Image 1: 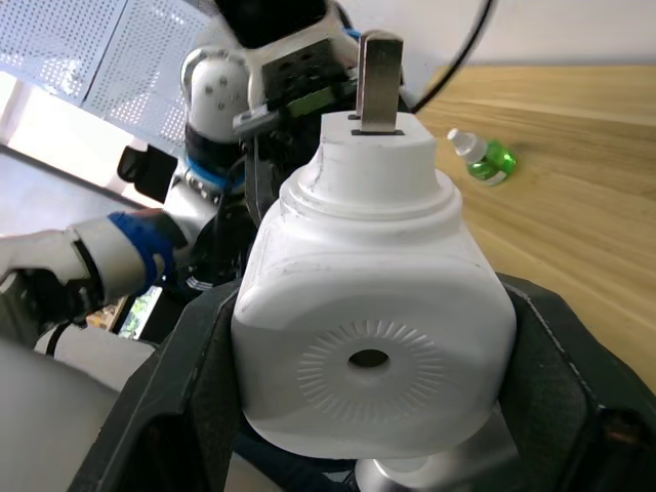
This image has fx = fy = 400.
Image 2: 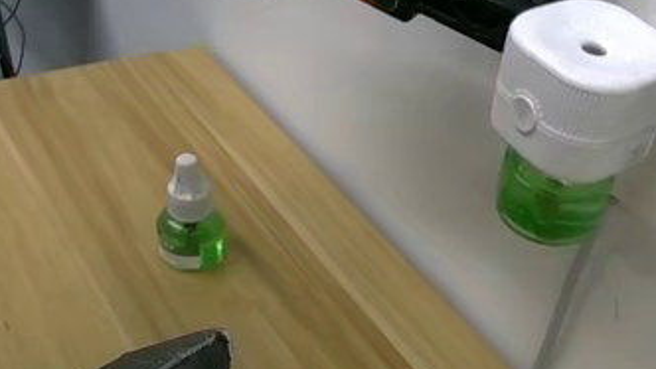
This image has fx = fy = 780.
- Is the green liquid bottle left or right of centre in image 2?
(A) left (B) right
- A
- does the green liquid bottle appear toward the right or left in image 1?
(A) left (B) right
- B
